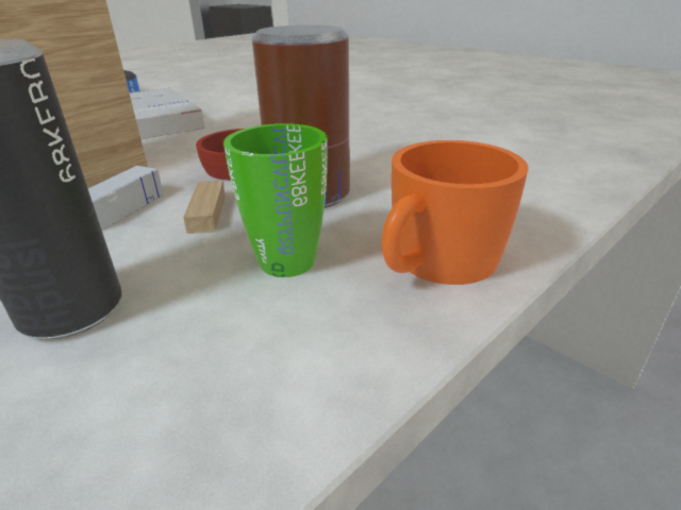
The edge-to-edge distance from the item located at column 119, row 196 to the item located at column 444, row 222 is 200 millimeters.
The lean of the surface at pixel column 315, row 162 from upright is 1°.
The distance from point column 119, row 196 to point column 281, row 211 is 163 millimeters.
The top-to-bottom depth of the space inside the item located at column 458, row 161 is 58 millimeters.
